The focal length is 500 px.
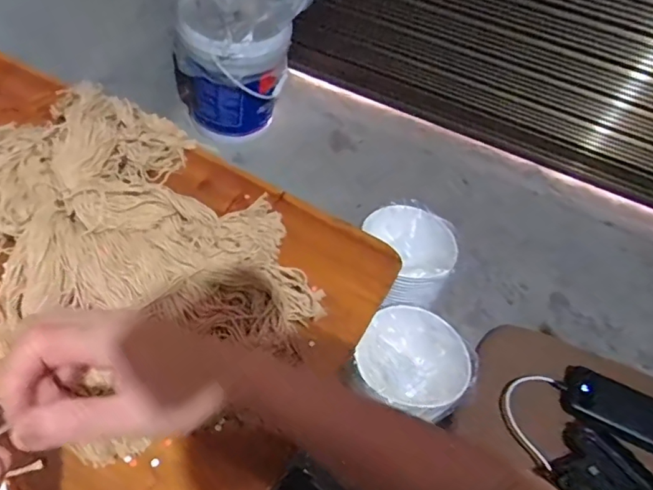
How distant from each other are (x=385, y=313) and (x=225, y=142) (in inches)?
37.59

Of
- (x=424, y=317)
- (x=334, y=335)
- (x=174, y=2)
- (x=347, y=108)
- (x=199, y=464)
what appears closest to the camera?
(x=199, y=464)

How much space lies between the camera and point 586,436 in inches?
28.21

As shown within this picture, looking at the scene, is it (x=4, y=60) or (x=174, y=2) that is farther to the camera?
(x=174, y=2)

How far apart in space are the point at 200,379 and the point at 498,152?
1594 millimetres

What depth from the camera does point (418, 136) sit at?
5.921 feet

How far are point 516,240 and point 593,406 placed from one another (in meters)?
0.867

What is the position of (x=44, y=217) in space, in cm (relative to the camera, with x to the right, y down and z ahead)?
(-24.3, -2.4, 41.2)

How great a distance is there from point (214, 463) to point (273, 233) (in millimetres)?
211

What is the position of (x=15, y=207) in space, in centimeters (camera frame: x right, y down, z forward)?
(-27.3, -3.3, 41.8)

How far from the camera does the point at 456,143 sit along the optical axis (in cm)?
174.8

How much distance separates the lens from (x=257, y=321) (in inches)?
15.75

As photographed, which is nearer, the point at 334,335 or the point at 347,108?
the point at 334,335

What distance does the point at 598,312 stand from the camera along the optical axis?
1394 mm

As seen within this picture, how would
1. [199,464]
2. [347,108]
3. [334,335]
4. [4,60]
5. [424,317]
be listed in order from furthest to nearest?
[347,108] → [424,317] → [4,60] → [334,335] → [199,464]

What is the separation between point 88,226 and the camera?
0.416m

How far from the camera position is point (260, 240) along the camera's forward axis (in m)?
0.455

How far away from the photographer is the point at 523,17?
138.7cm

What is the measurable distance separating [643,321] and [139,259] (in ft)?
4.831

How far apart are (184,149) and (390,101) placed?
4.369 feet

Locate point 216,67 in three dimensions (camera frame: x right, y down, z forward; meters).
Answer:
(-0.293, -0.472, 1.301)

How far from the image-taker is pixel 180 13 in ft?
4.615

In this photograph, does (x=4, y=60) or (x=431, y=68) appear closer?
(x=4, y=60)
